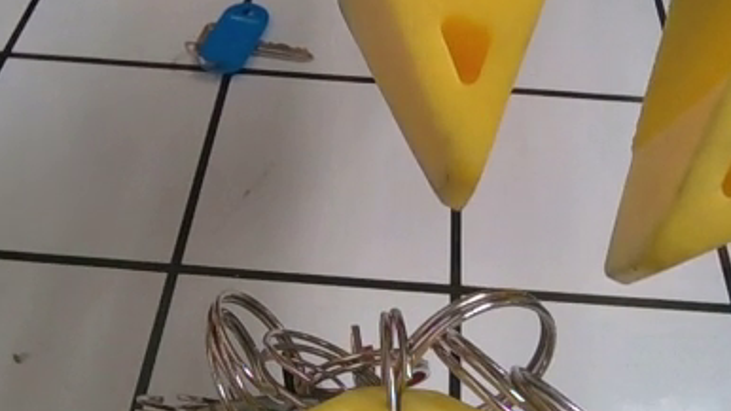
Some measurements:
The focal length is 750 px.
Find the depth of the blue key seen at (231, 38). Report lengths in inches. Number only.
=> 13.2
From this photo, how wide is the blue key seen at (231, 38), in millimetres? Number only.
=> 22
